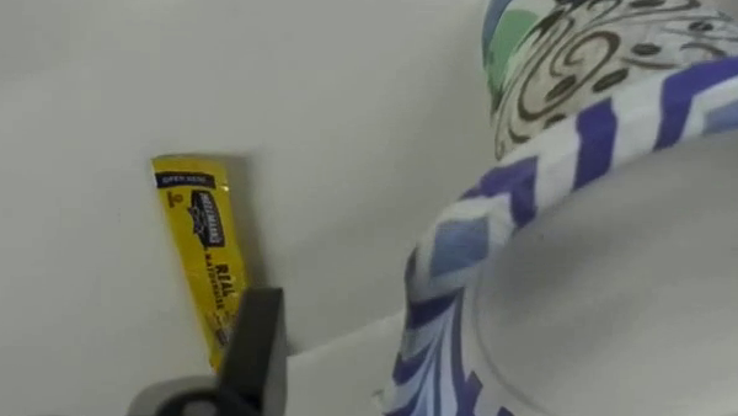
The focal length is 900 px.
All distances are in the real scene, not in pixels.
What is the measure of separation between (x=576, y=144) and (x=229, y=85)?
18.5 centimetres

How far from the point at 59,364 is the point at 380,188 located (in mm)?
162

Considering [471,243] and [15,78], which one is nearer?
[471,243]

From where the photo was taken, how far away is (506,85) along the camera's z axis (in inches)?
9.29

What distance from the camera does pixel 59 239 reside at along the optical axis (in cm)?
34.2

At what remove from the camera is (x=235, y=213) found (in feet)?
1.116

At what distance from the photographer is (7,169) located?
320mm

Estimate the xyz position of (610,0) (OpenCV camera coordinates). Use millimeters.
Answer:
(60, -51, 223)

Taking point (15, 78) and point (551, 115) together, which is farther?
point (15, 78)

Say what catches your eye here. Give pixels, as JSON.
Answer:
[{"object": "purple-and-white patterned paper bowl", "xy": [696, 283]}]

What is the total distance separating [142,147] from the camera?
12.51 inches

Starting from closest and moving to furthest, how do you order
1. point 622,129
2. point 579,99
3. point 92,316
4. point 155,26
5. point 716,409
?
1. point 622,129
2. point 579,99
3. point 716,409
4. point 155,26
5. point 92,316

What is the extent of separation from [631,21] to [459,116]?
11.6 cm

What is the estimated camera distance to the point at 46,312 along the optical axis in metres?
0.365

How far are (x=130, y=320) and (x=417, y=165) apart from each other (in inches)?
5.42

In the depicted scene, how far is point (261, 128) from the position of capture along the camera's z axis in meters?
0.317

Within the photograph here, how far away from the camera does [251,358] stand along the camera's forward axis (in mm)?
131

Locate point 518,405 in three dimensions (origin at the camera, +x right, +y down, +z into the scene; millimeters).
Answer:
(36, 47, 216)
